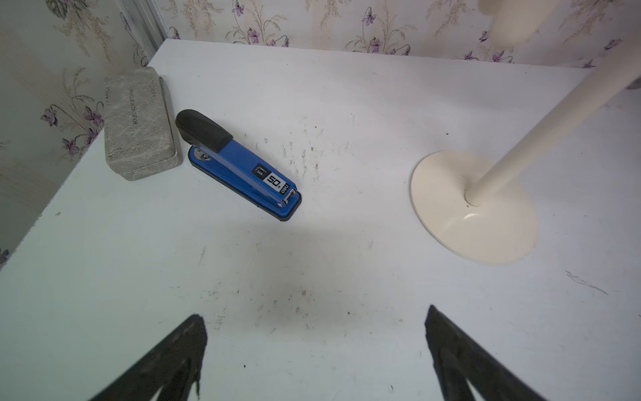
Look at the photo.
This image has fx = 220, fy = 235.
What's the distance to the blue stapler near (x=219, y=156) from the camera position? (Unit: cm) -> It's about 22.8 cm away.
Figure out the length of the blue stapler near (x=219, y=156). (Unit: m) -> It comes to about 0.147 m.
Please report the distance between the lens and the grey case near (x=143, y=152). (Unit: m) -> The camera is 0.246 m from the grey case near (x=143, y=152).
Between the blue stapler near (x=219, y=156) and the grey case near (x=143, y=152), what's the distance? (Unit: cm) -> ~9.3 cm
